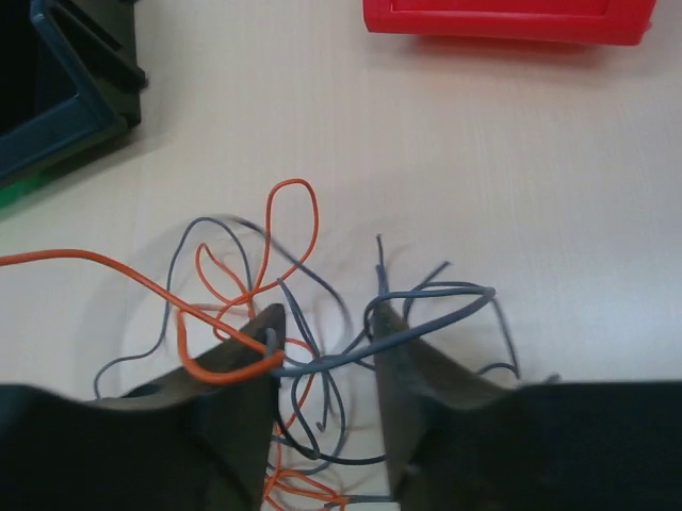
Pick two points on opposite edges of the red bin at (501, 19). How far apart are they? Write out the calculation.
Real span ≈ 11.7 cm
Edge pixels: (364, 22), (650, 22)
Span in pixels = 650 - 364 = 286 px
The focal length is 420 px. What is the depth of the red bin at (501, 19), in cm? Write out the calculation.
Distance = focal length × real span / span in pixels = 420 × 11.7 / 286 = 17.2 cm
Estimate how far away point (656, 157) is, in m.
0.17
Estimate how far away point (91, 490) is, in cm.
4.2
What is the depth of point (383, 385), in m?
0.11
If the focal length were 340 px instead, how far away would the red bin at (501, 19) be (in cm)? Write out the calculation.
Distance = focal length × real span / span in pixels = 340 × 11.7 / 286 = 13.9 cm
